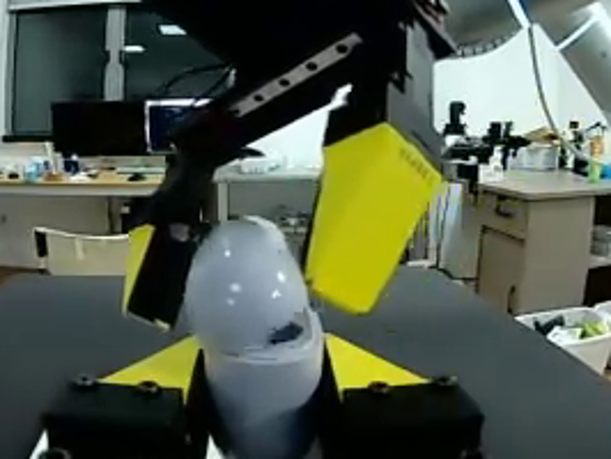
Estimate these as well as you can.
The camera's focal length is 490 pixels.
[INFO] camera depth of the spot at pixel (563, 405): 35.6cm.
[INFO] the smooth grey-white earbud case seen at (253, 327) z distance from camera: 9.0cm.
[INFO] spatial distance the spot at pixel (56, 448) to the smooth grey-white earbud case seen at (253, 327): 4.4cm.
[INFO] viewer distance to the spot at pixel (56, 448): 7.1cm.
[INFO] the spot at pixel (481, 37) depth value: 30.1cm.
